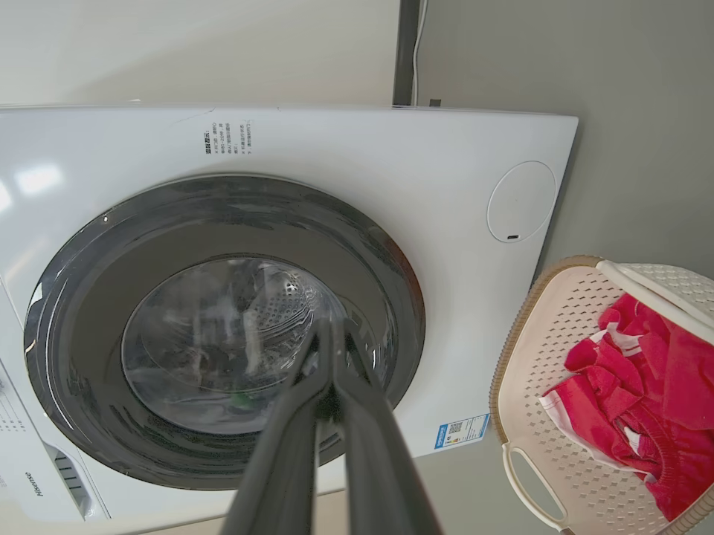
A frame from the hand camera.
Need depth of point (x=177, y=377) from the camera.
About 18.4 inches.
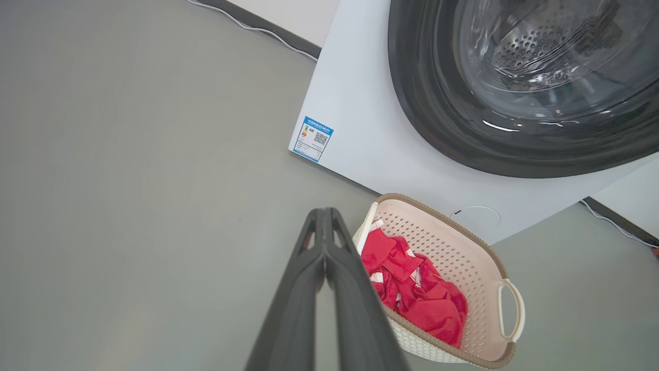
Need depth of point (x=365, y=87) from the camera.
About 18.6 inches.
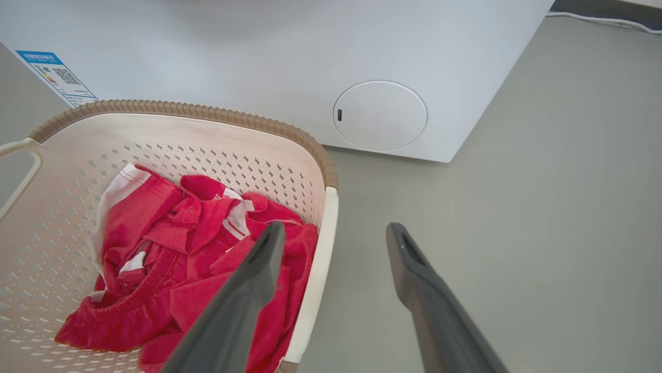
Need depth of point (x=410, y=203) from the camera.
About 11.3 inches.
